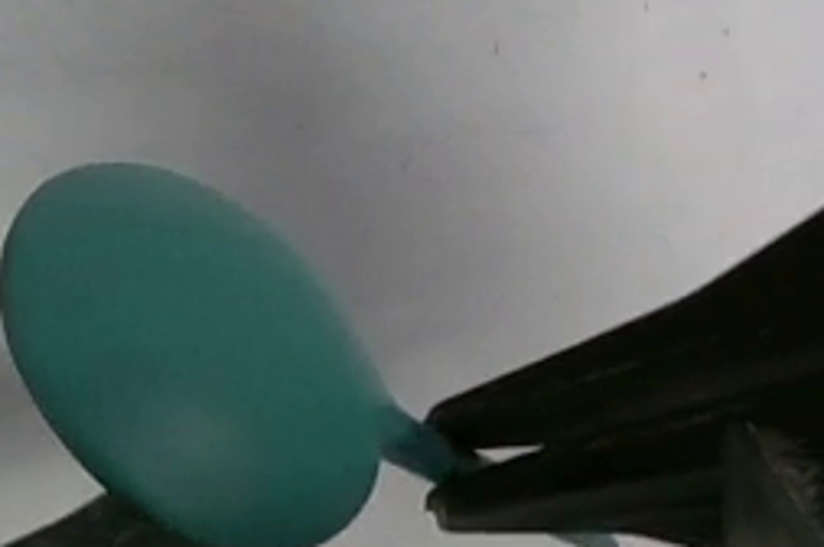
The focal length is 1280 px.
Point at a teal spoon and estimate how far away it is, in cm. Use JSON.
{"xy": [190, 359], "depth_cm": 11.4}
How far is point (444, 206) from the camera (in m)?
0.359
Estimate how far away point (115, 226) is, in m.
0.114
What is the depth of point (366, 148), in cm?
32.8
